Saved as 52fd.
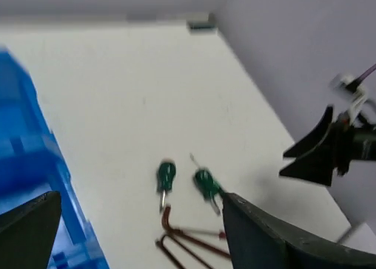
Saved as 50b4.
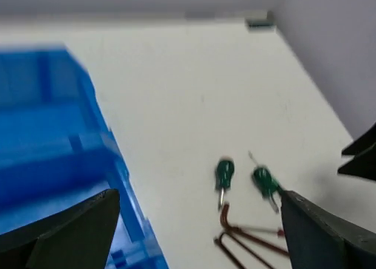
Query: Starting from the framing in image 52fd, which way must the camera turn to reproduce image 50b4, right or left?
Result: left
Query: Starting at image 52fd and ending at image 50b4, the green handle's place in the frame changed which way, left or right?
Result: right
